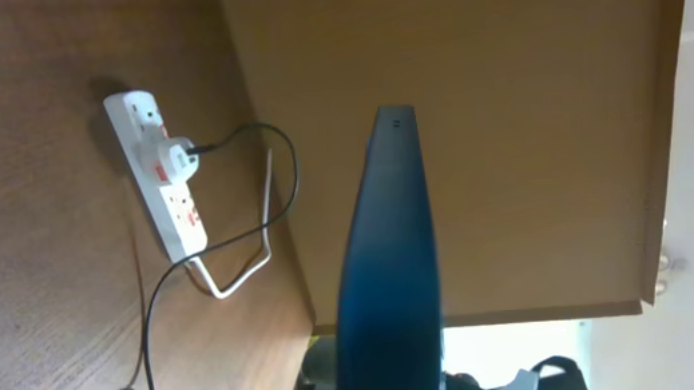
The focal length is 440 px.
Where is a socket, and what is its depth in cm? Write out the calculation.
Location: (130, 106)
Edge pixels: (125, 92), (192, 252)
Apparent span = sqrt((192 - 125)^2 + (252 - 92)^2) = 173 px
Actual span: about 19.8 cm
Depth = focal length * actual span / apparent span = 440 * 19.8 / 173 = 50.4 cm
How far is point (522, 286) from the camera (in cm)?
101.0
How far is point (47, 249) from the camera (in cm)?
37.8
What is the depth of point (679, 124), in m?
2.385
